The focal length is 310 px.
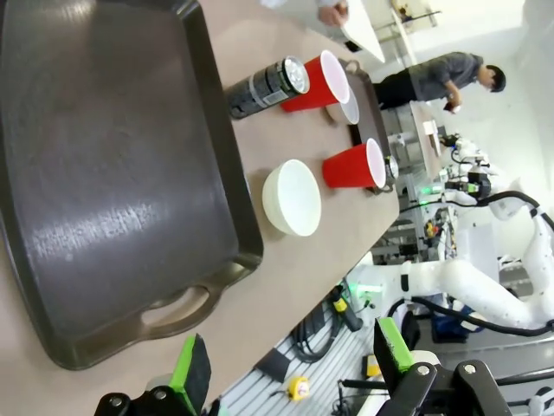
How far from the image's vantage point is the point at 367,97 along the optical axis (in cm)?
100.8

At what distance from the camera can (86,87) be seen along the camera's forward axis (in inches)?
10.42

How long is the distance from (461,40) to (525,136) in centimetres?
204.0

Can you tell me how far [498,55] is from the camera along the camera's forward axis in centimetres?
393.4

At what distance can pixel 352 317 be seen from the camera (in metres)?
0.98

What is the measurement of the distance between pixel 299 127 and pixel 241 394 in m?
0.60

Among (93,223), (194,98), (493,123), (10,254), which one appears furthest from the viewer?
(493,123)

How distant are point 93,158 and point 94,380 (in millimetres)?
221

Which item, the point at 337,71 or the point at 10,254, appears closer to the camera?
the point at 10,254

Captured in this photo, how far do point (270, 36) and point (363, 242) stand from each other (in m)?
0.60

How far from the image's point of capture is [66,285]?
23.6cm

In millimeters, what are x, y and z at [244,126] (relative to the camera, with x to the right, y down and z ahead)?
(-41, -140, 487)

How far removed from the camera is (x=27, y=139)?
8.30 inches

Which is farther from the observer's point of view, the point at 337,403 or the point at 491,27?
the point at 491,27

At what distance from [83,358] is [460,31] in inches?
214.69

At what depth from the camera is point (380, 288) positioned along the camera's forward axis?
110.3cm

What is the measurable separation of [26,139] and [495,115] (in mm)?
6170

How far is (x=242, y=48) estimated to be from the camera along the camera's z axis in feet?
1.71

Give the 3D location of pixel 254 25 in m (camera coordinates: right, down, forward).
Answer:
(-0.031, -0.382, 0.556)

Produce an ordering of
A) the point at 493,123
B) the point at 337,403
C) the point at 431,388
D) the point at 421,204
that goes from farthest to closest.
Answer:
the point at 493,123 → the point at 421,204 → the point at 337,403 → the point at 431,388

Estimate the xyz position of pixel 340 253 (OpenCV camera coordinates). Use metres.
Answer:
(0.171, 0.094, 0.745)

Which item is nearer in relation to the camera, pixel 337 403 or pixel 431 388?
pixel 431 388

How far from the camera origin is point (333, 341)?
0.91 m
